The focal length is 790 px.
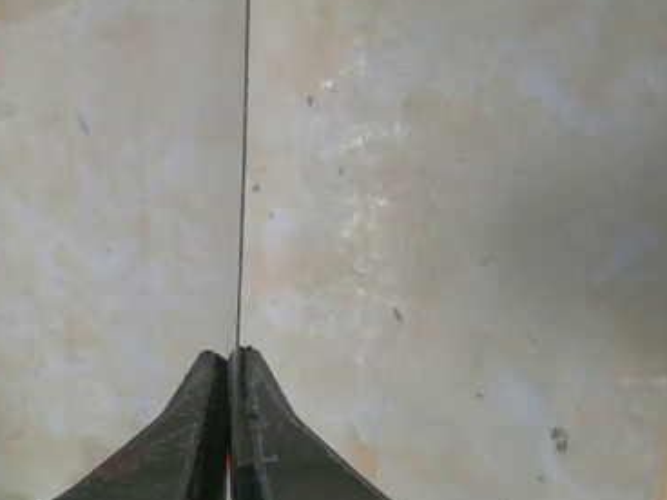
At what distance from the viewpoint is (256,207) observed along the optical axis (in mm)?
202

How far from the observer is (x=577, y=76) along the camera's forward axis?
5.95 inches

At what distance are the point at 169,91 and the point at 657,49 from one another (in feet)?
0.393

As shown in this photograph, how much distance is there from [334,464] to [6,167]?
8.17 inches

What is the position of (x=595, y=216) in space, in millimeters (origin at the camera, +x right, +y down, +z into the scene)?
(50, -6, 157)

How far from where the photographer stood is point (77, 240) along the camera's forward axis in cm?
24.8

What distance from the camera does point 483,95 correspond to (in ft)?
0.530

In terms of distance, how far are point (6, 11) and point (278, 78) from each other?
10.8 centimetres

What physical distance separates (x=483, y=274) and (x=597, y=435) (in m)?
0.041

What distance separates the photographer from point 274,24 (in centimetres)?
18.4

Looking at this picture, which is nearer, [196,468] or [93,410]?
[196,468]

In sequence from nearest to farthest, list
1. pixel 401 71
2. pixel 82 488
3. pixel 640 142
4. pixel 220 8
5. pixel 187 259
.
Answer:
pixel 82 488
pixel 640 142
pixel 401 71
pixel 220 8
pixel 187 259

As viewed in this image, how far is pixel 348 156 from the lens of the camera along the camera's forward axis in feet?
0.600

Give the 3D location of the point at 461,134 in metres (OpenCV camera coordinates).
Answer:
(0.026, -0.024, 0.167)

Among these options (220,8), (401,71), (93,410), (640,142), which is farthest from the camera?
(93,410)

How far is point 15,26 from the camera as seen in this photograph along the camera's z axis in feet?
0.773

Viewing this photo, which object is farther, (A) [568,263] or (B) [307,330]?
(B) [307,330]

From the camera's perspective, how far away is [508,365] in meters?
0.175

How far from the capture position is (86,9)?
0.217m

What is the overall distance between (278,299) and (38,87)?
0.345 feet

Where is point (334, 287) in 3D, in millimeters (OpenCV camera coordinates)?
(0, 9, 195)

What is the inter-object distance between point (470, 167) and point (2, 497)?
267mm

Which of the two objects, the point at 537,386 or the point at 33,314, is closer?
the point at 537,386
